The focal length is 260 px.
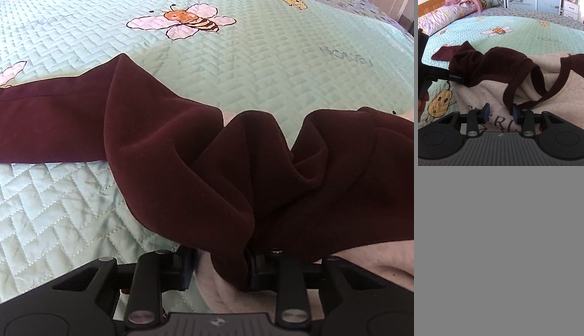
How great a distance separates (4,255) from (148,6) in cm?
43.2

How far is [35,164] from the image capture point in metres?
0.170

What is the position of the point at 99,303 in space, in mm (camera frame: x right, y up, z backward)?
(-33, -40, -65)

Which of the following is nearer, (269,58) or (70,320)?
(70,320)

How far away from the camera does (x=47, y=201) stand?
15.3 centimetres

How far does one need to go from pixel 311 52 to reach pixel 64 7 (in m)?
0.470

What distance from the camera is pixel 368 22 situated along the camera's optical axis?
1.957 feet

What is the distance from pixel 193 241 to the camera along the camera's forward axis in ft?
0.333

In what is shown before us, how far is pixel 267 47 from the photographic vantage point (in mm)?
326

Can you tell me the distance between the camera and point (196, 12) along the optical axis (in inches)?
15.17

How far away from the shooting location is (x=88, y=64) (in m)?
0.257

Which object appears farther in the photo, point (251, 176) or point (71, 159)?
point (71, 159)

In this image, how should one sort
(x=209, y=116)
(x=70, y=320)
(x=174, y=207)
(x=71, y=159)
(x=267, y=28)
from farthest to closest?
(x=267, y=28) > (x=71, y=159) > (x=209, y=116) > (x=174, y=207) > (x=70, y=320)

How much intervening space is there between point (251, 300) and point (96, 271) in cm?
7.3

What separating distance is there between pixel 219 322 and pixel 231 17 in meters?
0.448

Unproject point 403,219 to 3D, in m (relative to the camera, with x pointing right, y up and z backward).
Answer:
(0.094, -0.024, -0.096)

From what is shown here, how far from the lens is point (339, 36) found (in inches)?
17.23

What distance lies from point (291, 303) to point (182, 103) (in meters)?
0.120

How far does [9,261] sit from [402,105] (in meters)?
0.499

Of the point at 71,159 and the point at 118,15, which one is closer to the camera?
the point at 71,159

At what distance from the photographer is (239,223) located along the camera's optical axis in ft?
0.333

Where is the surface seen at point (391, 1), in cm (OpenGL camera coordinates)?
(176.1, 164.6, -161.6)

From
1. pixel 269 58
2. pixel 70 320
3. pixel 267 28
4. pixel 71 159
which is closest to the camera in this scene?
pixel 70 320
